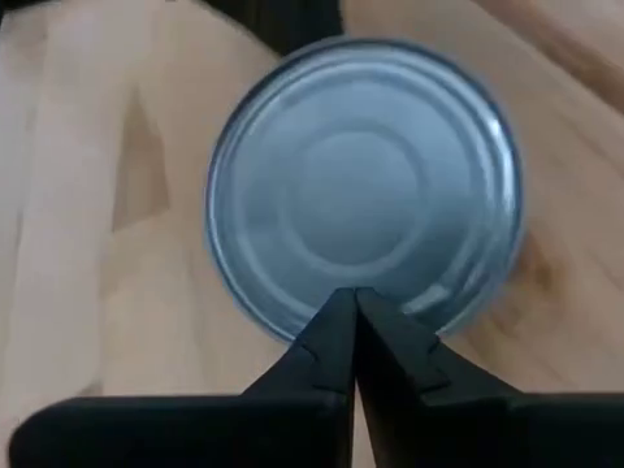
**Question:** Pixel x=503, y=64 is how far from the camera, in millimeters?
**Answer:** 174

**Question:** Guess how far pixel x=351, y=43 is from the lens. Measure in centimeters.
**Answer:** 11.6

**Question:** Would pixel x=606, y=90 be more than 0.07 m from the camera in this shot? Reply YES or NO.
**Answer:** YES

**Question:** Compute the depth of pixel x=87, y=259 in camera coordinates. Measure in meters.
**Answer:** 0.178

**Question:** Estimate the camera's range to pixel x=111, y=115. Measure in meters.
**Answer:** 0.232

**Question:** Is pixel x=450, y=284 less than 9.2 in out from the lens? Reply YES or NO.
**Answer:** YES

